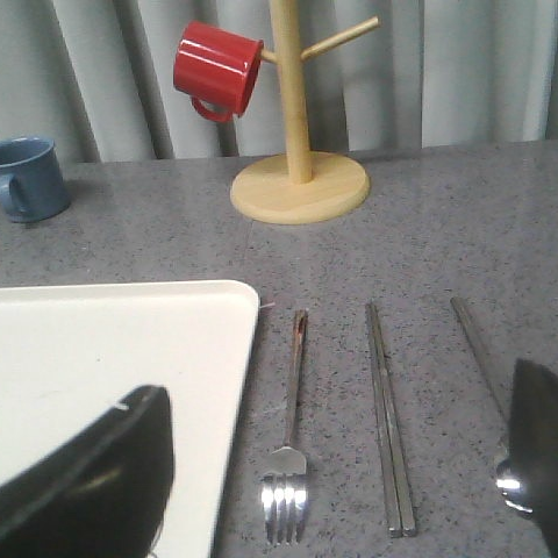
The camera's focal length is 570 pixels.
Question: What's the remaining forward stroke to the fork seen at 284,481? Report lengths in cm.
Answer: That'd be 16 centimetres.

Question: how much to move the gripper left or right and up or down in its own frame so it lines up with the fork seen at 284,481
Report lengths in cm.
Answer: The gripper should go 3 centimetres to the left and 16 centimetres down.

